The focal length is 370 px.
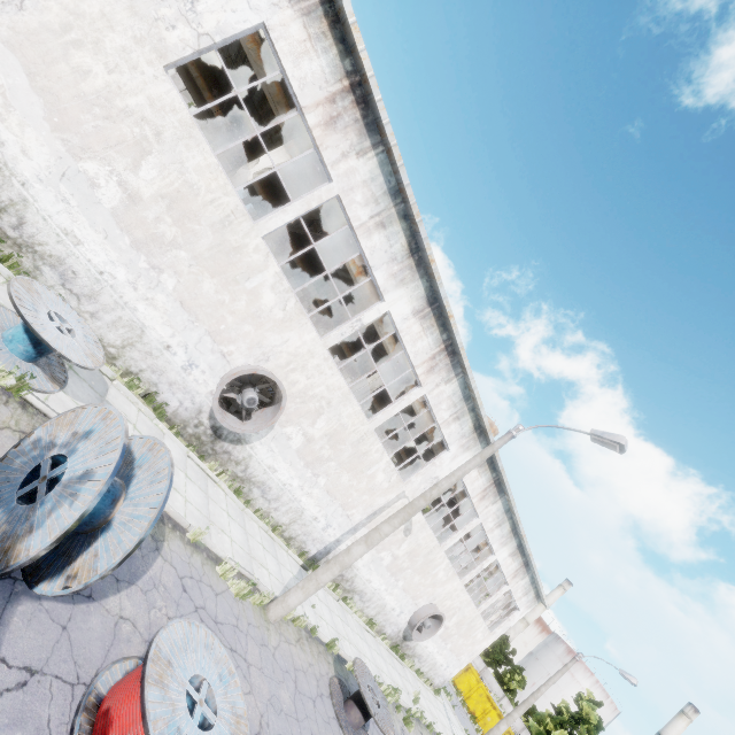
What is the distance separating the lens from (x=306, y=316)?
11852 millimetres

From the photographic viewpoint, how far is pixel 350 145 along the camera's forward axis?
34.5 ft

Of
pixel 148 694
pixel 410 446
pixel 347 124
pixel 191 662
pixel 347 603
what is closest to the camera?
pixel 148 694

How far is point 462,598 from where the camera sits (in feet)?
73.7

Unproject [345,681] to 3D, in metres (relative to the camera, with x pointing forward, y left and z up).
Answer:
(11.91, 0.73, -10.18)

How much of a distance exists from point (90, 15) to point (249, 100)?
1449 cm

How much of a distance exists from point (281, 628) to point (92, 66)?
1424 centimetres

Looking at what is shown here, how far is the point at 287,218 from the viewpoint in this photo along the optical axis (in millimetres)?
10555

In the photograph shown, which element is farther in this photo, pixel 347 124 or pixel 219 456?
pixel 219 456

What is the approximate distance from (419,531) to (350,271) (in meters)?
12.9

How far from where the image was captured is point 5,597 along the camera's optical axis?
4.22m

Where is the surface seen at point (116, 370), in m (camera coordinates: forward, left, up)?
(9.78, 6.68, -0.08)

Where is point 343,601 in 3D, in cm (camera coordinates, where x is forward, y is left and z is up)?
(1727, 111, -1098)

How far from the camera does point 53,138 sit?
8031 millimetres

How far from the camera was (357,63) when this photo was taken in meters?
9.73

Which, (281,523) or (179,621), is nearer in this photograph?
(179,621)

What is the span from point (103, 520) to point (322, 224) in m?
18.5

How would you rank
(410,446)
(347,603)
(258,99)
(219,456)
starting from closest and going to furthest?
(219,456), (347,603), (258,99), (410,446)

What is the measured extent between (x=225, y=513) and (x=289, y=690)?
15.7ft

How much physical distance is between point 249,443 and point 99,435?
27.8ft

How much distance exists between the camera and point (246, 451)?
41.9 feet

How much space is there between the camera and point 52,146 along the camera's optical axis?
8.07 meters

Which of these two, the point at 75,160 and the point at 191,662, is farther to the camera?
the point at 75,160
